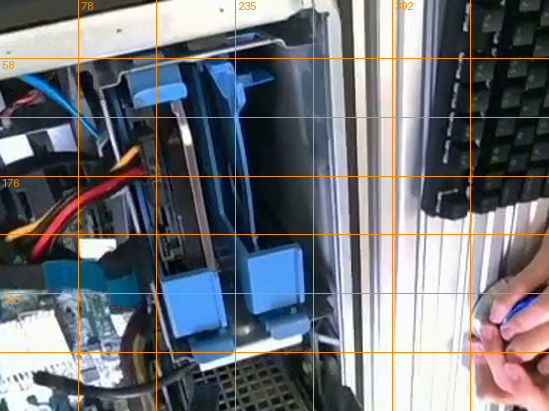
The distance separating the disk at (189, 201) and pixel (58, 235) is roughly 0.056 m.
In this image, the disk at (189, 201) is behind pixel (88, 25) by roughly 0.050 m.
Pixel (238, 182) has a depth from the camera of 0.232 m.
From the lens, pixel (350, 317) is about 0.219 m away.
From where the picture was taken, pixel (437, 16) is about 0.368 m away.
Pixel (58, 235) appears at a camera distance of 0.147 m.
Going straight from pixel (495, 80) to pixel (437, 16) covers 0.054 m.
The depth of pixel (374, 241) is 0.431 m.
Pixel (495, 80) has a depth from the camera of 0.365 m.
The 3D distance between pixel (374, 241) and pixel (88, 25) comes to 0.320 m.
